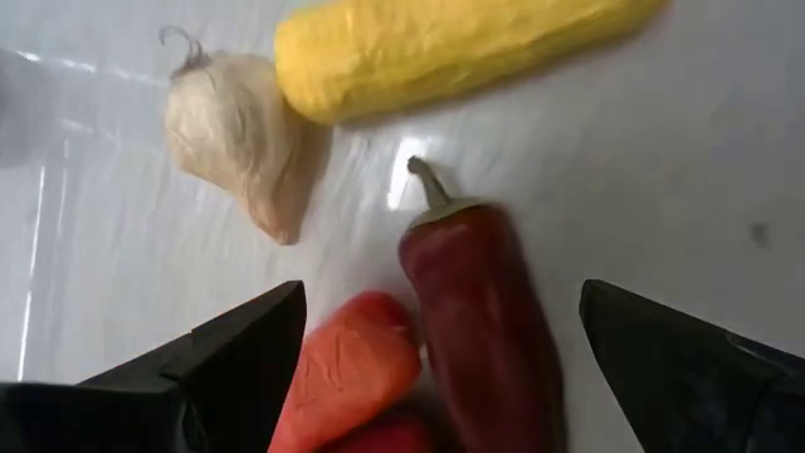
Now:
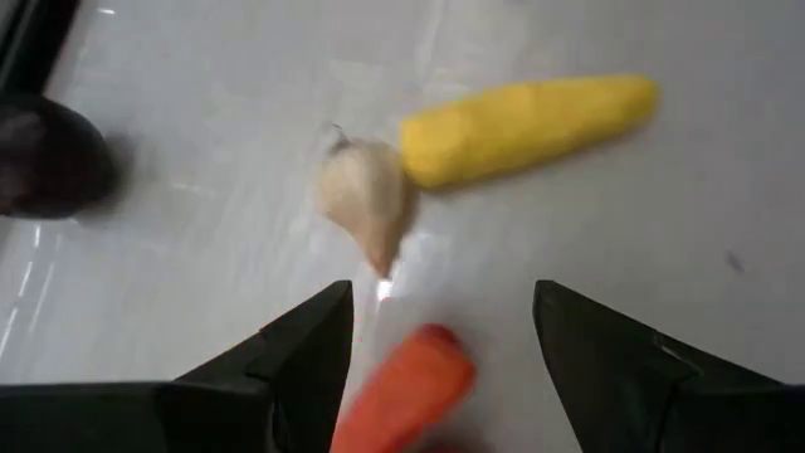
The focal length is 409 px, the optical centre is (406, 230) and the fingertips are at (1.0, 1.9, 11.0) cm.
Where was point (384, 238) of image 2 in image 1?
[271, 195]
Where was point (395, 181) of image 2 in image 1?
[269, 119]
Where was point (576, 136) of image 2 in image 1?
[542, 43]
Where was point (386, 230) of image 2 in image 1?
[272, 185]
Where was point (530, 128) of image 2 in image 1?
[465, 32]
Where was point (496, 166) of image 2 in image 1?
[422, 89]
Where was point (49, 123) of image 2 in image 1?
out of view
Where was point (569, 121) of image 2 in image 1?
[527, 21]
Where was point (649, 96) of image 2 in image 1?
out of view
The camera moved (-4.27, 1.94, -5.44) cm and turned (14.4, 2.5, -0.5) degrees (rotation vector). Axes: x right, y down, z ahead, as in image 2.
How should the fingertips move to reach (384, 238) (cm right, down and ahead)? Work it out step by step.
In image 1: (271, 195)
Lens distortion: small
Without the rotation = (271, 195) rotated by (-14.4, -2.5, 0.5) degrees = (249, 297)
Shift in x = 249 - 384 = -135 px
Pixels from centre = 249 - 406 = -157 px
Depth = (focal length * move right - pixels from centre * move ahead) / shift = (409 * (-4.27) - (-157) * (-5.44)) / (-135) = (-1746.43 - 854.08) / (-135) = -2600.51 / (-135) = 19.3 cm
Right of the camera = (x - centre x) * depth / focal length = (384 - 406) * 19.3 / 409 = -1.0 cm
Down from the camera = (y - centre y) * depth / focal length = (238 - 230) * 19.3 / 409 = 0.4 cm
Offset = (right, down, depth) - fingertips = (-1.0, 0.4, 19.3) - (1.0, 1.9, 11.0) = (-2.0, -1.5, 8.3) cm
If I closed now, would that point be between the fingertips? no
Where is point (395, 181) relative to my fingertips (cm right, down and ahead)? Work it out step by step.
In image 1: (269, 119)
Lens distortion: small
Without the rotation = (269, 119) rotated by (-14.4, -2.5, 0.5) degrees = (255, 222)
Shift in x = 255 - 395 = -140 px
Pixels from centre = 255 - 406 = -151 px
Depth = (focal length * move right - pixels from centre * move ahead) / shift = (409 * (-4.27) - (-151) * (-5.44)) / (-140) = (-1746.43 - 821.44) / (-140) = -2567.87 / (-140) = 18.3 cm
Right of the camera = (x - centre x) * depth / focal length = (395 - 406) * 18.3 / 409 = -0.5 cm
Down from the camera = (y - centre y) * depth / focal length = (181 - 230) * 18.3 / 409 = -2.2 cm
Offset = (right, down, depth) - fingertips = (-0.5, -2.2, 18.3) - (1.0, 1.9, 11.0) = (-1.5, -4.1, 7.3) cm
If I closed now, would that point be between the fingertips? no
